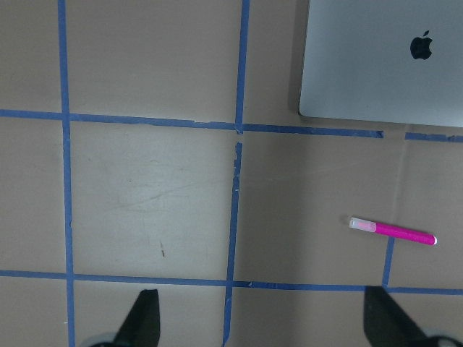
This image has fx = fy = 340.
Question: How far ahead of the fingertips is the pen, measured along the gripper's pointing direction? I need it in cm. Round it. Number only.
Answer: 32

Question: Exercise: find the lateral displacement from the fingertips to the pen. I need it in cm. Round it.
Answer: right by 22

